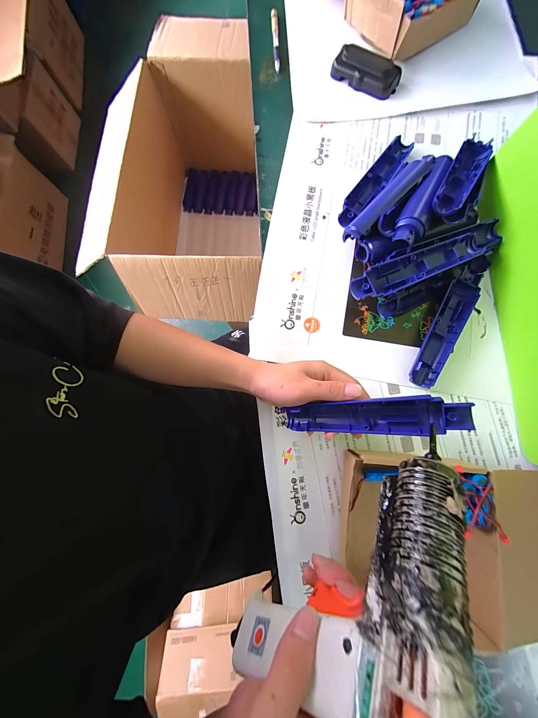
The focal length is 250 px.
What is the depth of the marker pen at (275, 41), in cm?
43.2
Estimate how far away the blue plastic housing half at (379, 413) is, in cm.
24.3
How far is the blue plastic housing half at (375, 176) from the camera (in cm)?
36.8
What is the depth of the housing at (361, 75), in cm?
40.0
